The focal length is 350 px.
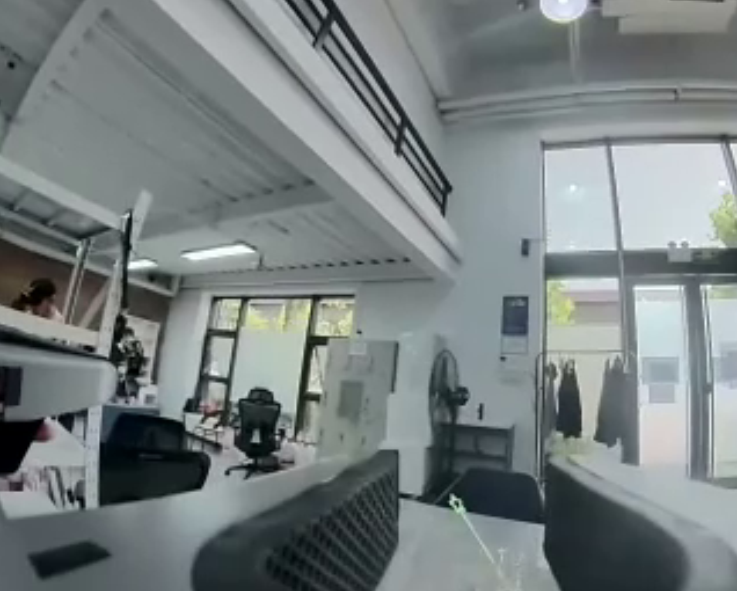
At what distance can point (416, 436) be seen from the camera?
336.8cm

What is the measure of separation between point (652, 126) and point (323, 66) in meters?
4.17

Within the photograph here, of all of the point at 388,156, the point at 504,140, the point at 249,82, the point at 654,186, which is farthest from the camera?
the point at 504,140

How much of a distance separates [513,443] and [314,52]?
370.7 centimetres

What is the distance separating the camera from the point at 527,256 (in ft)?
12.07

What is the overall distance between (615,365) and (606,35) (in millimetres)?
4339

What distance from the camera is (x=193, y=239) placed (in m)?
4.52

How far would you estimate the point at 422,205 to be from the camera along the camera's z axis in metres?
3.11

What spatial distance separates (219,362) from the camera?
619.1cm

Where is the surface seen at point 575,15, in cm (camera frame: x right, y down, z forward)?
(194.3, -295.4, 256.2)

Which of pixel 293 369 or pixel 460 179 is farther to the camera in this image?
pixel 293 369

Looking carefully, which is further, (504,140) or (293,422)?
(293,422)

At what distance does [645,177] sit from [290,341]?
5.55 meters

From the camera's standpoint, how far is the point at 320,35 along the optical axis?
2.18 meters

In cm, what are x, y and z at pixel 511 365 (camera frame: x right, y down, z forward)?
(148.3, 76.1, 346.5)

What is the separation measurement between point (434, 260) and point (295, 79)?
88.20 inches

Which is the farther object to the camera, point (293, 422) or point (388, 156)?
point (293, 422)

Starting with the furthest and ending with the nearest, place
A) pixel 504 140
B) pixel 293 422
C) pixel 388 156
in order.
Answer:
pixel 293 422 > pixel 504 140 > pixel 388 156

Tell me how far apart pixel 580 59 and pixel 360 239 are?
12.988 ft

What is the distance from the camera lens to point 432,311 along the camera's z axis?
4104 millimetres

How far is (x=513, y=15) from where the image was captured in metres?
3.55

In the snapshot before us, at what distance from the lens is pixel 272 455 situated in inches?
176.62

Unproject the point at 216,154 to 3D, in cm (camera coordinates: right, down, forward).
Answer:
(-120.0, -105.6, 261.8)
